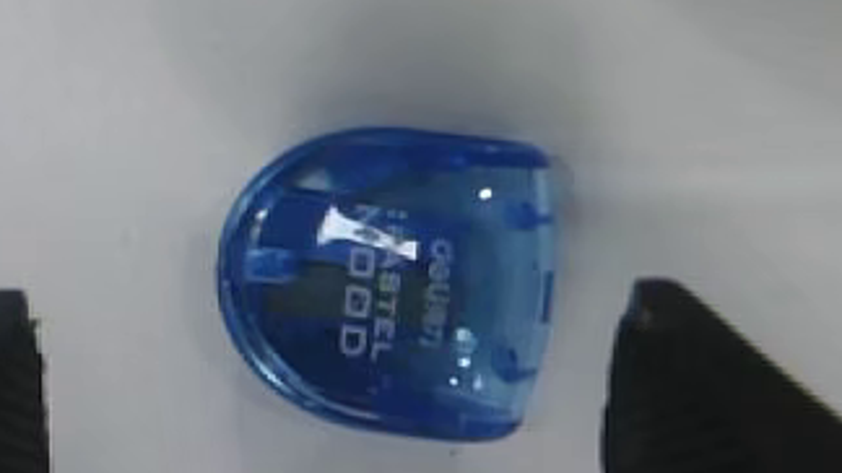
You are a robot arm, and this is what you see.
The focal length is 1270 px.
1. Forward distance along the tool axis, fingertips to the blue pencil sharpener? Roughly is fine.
roughly 1 inch
